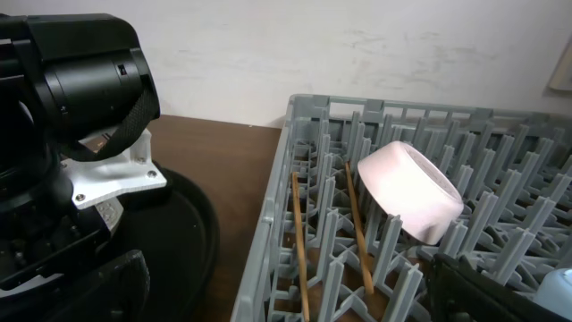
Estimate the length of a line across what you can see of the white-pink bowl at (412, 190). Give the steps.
Physical size ~ 10.0 cm
Edges: (374, 153), (447, 226)
Size in pixels = sqrt((447 - 374)**2 + (226 - 153)**2) = 103 px
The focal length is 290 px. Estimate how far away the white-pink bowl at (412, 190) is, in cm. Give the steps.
Depth = focal length * physical size / size in pixels = 290 * 10.0 / 103 = 28.2 cm
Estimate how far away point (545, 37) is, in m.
0.475
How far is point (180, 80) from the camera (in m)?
0.650
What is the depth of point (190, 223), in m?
0.368
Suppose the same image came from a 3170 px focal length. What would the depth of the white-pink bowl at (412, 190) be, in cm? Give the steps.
Depth = focal length * physical size / size in pixels = 3170 * 10.0 / 103 = 307.8 cm
